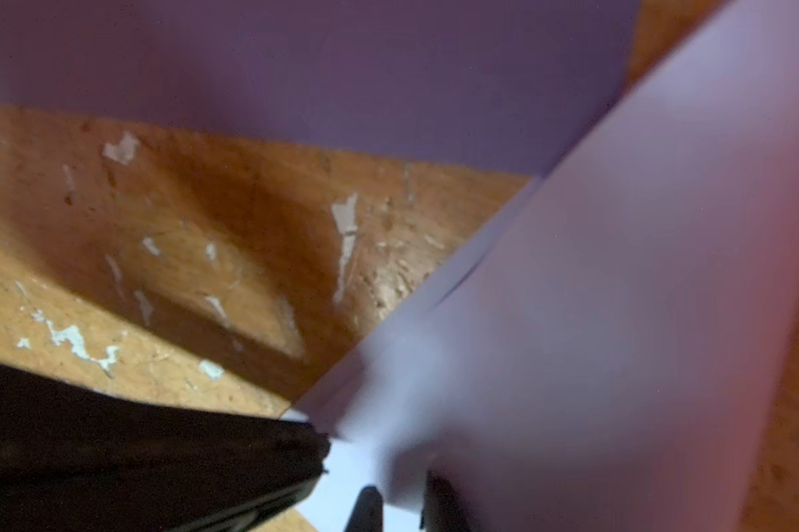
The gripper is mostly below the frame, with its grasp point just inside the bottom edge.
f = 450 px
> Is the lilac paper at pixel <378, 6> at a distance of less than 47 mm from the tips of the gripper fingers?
nope
